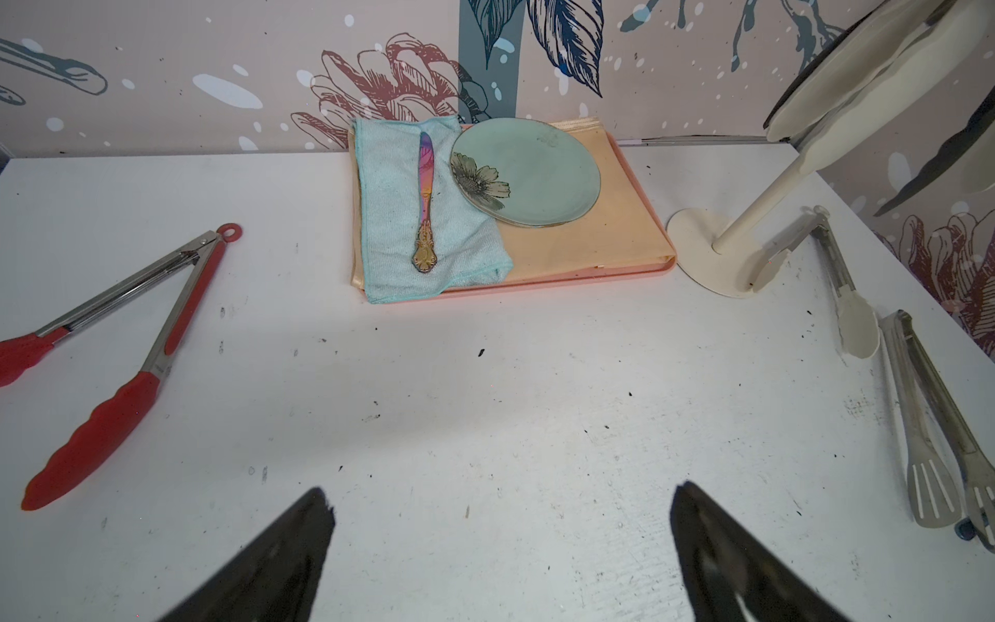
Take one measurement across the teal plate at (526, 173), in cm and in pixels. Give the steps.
Actual size ≈ 19.6 cm
Opposite edges: (451, 157), (600, 187)
Size in the image = √((600 − 451)² + (187 − 157)²) = 152 px
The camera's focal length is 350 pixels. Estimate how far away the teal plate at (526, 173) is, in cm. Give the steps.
Distance from the camera = focal length × actual size / size in the image = 350 × 19.6 / 152 = 45.1 cm
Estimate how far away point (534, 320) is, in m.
0.372
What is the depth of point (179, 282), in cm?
33.6
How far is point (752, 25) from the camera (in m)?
0.523
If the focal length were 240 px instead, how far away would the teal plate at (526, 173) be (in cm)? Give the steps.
Distance from the camera = focal length × actual size / size in the image = 240 × 19.6 / 152 = 30.9 cm
